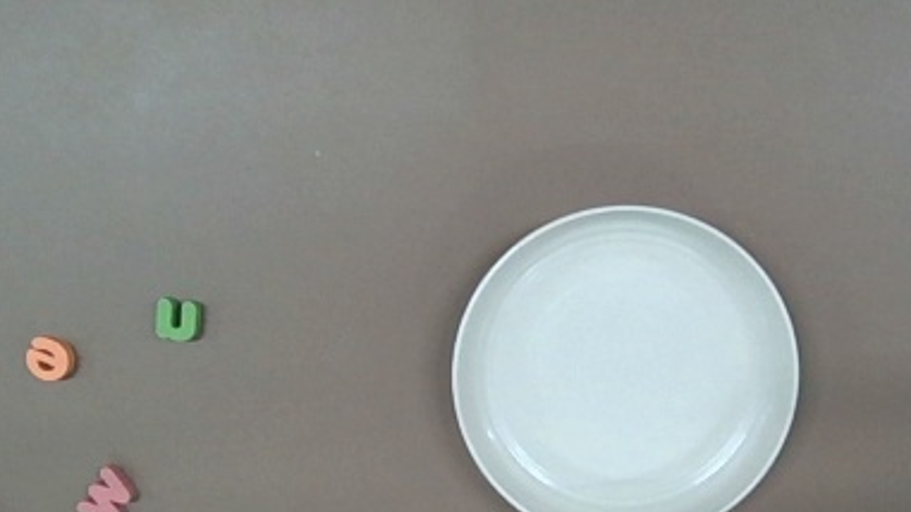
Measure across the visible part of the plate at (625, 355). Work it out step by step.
Actual size ≈ 19.8 cm
Opposite edges: (453, 375), (797, 375)
Size in pixels = 797 - 453 = 344 px
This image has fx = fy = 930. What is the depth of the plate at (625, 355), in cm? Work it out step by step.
Distance = focal length × actual size / size in pixels = 930 × 19.8 / 344 = 53.5 cm
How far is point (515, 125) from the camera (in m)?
0.523
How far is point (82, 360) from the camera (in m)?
0.554
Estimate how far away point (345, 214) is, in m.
0.534
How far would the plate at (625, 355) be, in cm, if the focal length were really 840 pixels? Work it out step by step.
Distance = focal length × actual size / size in pixels = 840 × 19.8 / 344 = 48.3 cm
